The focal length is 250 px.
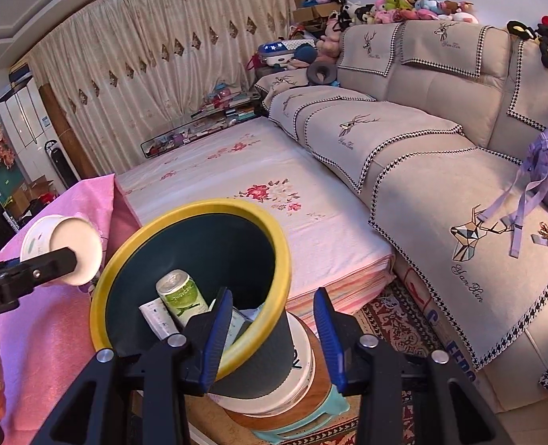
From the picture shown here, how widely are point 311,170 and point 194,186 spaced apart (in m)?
0.693

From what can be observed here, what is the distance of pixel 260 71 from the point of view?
1.897 meters

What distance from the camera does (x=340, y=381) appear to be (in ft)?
0.208

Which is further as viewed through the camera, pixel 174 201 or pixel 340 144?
pixel 174 201

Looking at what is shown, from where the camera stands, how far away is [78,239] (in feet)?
0.450

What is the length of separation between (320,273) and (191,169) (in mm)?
1269

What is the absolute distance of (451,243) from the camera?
440 mm

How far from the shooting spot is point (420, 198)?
543 millimetres

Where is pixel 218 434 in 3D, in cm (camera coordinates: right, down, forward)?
(-17.8, 67.7, 55.2)

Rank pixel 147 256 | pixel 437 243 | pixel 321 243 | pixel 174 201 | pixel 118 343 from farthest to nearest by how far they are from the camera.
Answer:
1. pixel 174 201
2. pixel 321 243
3. pixel 437 243
4. pixel 147 256
5. pixel 118 343

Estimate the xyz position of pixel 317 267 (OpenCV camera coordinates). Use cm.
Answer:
(13.7, 14.0, 75.1)

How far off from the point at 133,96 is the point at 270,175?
2062 mm

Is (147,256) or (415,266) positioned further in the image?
(415,266)

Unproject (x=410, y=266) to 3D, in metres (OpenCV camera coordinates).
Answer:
(0.425, 0.133, 0.671)

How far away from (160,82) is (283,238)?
273.0 centimetres

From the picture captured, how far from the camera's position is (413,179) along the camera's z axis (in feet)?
1.915

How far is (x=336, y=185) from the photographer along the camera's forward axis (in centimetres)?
106.5

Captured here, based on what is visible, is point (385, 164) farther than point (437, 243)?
Yes

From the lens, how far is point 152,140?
2160 mm

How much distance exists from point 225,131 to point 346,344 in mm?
2265

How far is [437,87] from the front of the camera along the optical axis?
2.687 feet

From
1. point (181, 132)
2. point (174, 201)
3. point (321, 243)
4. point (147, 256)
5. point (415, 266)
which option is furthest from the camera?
point (181, 132)

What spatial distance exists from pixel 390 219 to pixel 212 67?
2426mm
